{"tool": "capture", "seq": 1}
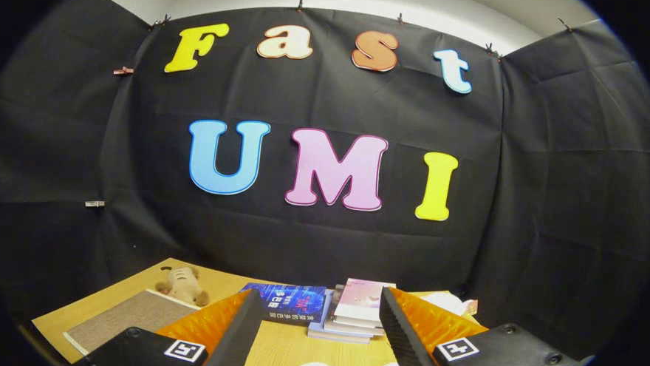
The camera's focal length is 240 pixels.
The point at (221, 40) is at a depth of eighty-nine centimetres.
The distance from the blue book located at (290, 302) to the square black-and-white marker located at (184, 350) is sixty-one centimetres.
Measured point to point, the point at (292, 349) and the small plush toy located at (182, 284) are thirty-nine centimetres apart.
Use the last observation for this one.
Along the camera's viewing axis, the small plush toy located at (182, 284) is fifty-seven centimetres out.
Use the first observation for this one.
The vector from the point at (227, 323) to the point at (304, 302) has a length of fifty-seven centimetres.
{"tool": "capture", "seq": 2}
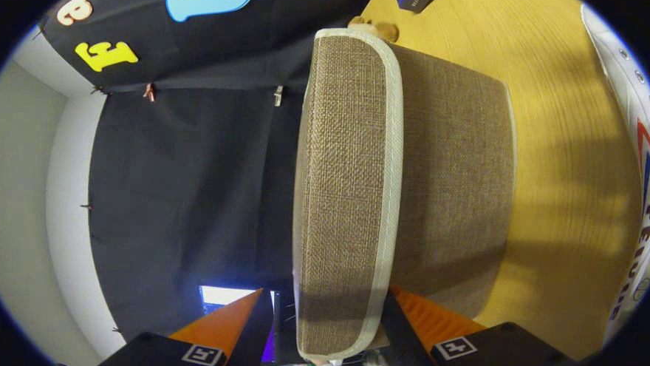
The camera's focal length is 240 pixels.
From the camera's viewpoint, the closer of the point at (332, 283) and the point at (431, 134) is the point at (332, 283).
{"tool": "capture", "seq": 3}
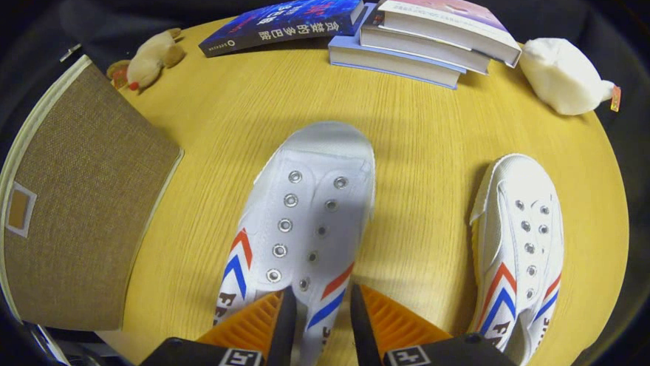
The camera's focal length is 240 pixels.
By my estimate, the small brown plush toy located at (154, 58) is thirty-three centimetres from the camera.
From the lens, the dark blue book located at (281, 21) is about twenty-six centimetres away.
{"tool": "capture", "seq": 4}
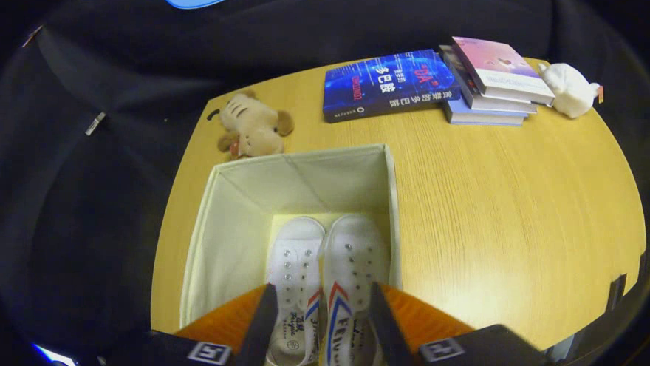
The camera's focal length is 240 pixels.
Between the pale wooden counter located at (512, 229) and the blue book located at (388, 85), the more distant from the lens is the blue book.
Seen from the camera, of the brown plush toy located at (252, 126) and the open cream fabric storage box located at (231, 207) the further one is the brown plush toy.
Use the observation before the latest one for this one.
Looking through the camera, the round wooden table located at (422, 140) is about twenty-two centimetres away.
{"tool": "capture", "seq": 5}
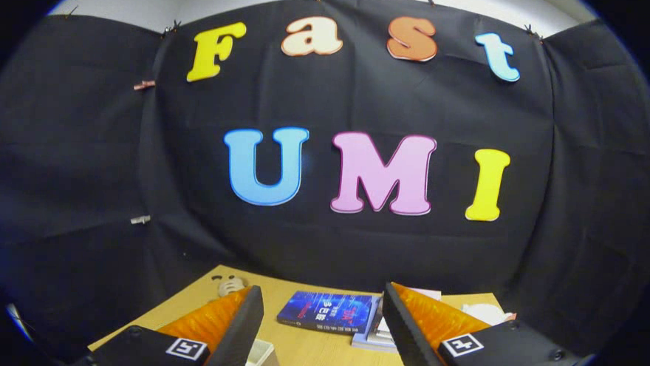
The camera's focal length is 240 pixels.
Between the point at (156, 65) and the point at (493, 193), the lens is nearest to the point at (493, 193).
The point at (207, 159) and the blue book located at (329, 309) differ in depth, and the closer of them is the blue book located at (329, 309).
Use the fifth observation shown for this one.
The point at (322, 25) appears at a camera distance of eighty-one centimetres.
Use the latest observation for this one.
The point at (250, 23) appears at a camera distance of eighty-six centimetres.
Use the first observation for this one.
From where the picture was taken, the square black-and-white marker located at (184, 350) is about five centimetres away.
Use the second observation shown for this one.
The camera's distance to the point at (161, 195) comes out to one hundred three centimetres.
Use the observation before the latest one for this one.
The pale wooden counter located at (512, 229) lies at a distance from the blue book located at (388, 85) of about thirty-six centimetres.
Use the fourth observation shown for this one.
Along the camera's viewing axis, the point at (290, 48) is sixty centimetres out.
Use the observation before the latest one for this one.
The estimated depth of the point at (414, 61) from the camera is forty-four centimetres.
